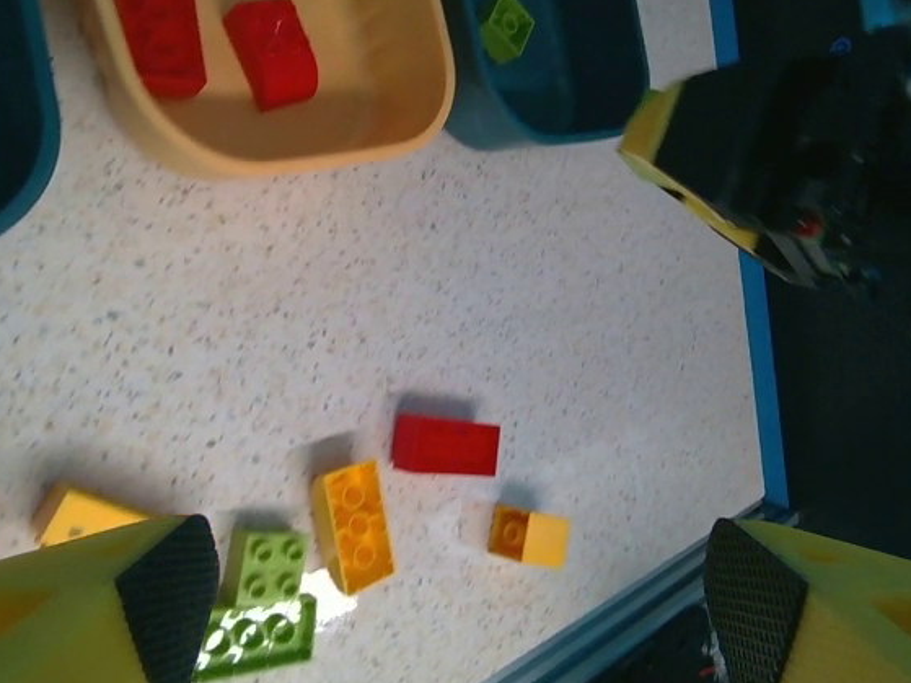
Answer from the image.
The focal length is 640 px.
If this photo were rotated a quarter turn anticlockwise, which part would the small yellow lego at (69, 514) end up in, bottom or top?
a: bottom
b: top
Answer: a
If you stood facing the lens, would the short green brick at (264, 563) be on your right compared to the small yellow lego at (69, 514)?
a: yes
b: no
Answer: b
